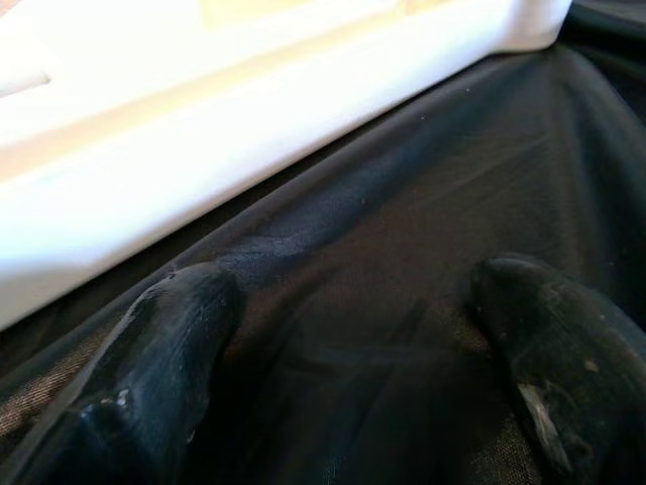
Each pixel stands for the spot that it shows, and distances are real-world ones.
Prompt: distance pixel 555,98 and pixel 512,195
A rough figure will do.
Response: About 0.07 meters, straight-line.

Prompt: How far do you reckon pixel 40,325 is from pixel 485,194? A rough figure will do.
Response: Somewhere around 0.14 meters.

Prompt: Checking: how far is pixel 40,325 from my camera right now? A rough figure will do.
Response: Approximately 0.10 meters.

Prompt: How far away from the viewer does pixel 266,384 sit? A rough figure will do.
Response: Roughly 0.09 meters.

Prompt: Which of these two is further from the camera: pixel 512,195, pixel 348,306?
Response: pixel 512,195

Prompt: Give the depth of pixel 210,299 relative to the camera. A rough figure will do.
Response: Approximately 0.08 meters.

